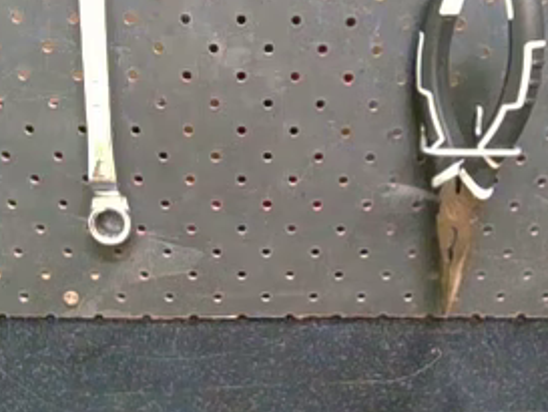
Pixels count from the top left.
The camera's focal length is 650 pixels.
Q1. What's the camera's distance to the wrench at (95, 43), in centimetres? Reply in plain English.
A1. Looking through the camera, the wrench at (95, 43) is about 30.0 centimetres away.

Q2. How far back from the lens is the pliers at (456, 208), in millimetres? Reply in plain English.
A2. Looking through the camera, the pliers at (456, 208) is about 327 millimetres away.

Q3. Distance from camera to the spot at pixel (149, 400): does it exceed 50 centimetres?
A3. No.

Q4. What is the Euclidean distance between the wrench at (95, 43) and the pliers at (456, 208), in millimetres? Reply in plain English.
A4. A string stretched from the wrench at (95, 43) to the pliers at (456, 208) would measure 191 millimetres.

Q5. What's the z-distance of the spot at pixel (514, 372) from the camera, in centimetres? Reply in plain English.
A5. From where the picture was taken, the spot at pixel (514, 372) is about 32.4 centimetres away.

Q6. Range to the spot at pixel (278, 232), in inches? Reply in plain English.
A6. From the viewpoint of this photo, the spot at pixel (278, 232) is 13.4 inches away.

